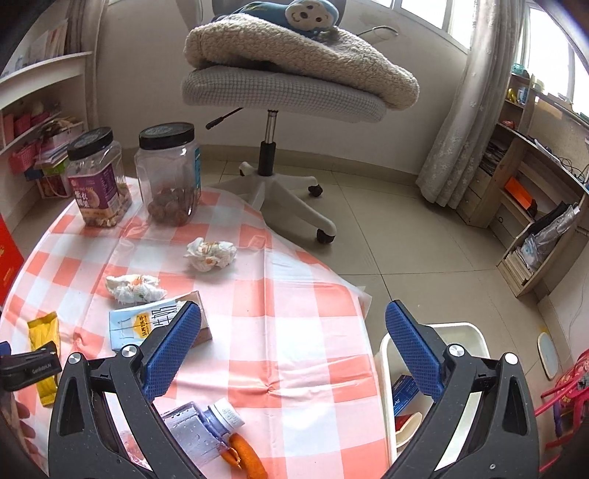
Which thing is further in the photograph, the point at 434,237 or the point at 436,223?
the point at 436,223

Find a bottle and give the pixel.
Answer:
(200, 431)

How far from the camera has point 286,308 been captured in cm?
27.6

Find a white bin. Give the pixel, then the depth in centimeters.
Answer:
(474, 333), 27.7 centimeters

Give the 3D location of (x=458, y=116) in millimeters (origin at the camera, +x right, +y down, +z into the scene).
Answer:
(863, -654, 830)

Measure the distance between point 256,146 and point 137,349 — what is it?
1208 mm

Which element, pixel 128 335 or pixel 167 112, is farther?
pixel 167 112

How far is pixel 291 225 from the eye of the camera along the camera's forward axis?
821 millimetres

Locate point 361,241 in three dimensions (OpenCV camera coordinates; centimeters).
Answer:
(25.1, 0.1, 83.2)

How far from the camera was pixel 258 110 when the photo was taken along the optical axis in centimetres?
100.2

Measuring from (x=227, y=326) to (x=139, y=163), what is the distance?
27.1cm

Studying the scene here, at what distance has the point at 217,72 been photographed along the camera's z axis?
30.8 centimetres

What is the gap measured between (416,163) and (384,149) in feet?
0.881

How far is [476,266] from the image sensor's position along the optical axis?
2.824 feet

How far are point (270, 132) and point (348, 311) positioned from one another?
1.884 feet

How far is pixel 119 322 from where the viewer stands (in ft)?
0.592

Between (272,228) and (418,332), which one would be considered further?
(272,228)

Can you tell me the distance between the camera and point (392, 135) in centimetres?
113.8

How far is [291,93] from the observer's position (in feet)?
1.129
